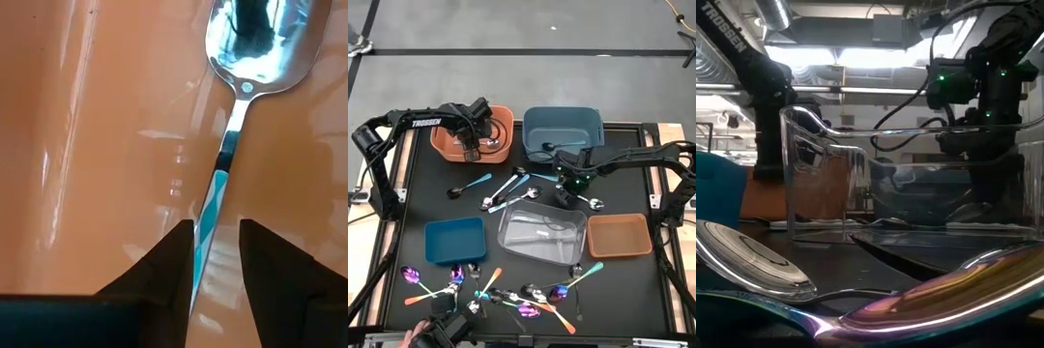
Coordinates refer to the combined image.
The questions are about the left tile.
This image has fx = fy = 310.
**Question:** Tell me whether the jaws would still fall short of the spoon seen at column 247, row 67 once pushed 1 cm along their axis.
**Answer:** Yes.

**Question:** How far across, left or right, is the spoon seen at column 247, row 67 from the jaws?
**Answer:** 11 mm to the right.

